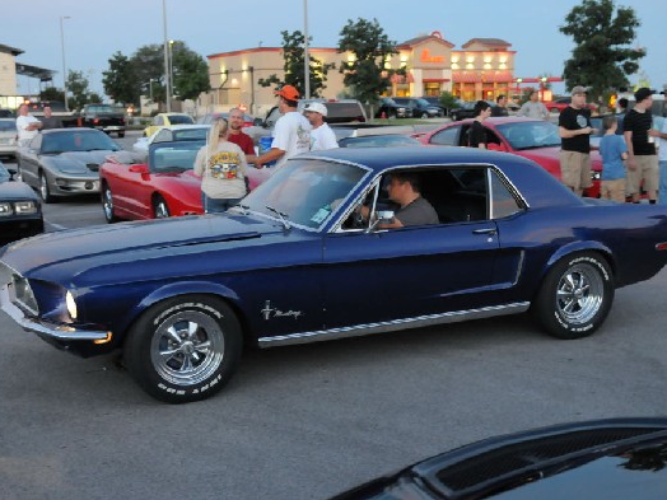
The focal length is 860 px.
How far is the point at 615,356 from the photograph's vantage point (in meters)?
6.10

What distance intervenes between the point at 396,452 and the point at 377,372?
1365 millimetres

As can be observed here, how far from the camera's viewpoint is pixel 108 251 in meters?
5.15

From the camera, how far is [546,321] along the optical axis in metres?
6.37

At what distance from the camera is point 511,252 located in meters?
6.13

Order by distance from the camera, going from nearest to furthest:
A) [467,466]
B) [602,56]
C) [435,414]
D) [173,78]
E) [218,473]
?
1. [467,466]
2. [218,473]
3. [435,414]
4. [602,56]
5. [173,78]

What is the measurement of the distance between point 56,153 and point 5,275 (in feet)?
24.5

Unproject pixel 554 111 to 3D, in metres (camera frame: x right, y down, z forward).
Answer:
(12.95, -8.14, 50.52)

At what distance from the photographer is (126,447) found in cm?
451

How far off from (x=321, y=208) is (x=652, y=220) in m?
2.75

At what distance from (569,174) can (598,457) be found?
9.38 metres

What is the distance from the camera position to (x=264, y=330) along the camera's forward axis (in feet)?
17.5

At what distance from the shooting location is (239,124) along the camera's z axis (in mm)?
8652

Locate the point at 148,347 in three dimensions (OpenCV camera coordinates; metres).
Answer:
(-1.07, 0.57, 4.97)

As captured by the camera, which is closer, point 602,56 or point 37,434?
point 37,434

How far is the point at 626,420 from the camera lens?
2.89 meters

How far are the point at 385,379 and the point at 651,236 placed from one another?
8.48 ft

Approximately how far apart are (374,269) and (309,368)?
842 millimetres

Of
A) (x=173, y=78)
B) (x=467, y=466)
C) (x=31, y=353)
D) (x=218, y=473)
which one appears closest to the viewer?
(x=467, y=466)

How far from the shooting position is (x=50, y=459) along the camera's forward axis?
14.3ft

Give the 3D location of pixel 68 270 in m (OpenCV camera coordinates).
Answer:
(-1.54, 0.12, 4.97)

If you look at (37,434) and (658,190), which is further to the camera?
(658,190)

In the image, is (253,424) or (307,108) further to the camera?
(307,108)
